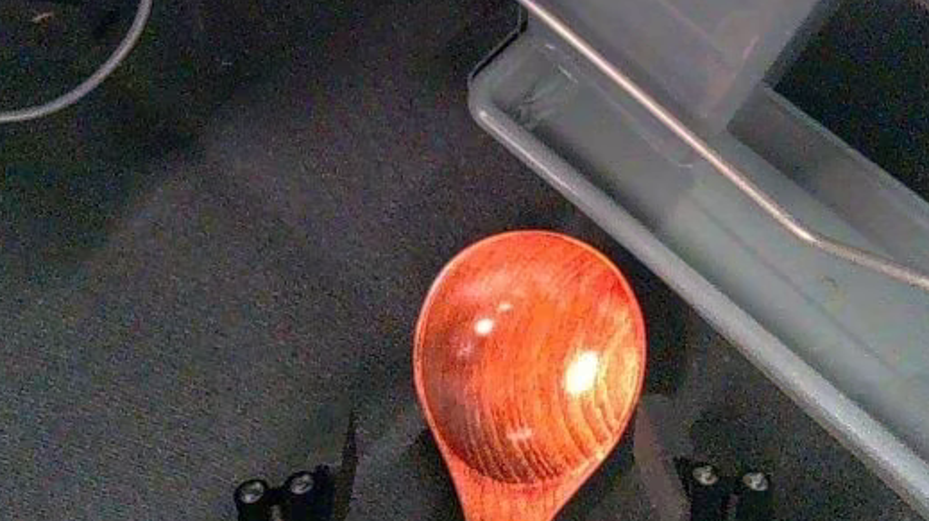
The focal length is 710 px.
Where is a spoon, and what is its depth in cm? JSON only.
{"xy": [530, 326], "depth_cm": 19.2}
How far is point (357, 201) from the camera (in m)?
0.228
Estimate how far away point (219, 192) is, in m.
0.231
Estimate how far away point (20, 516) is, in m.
0.201
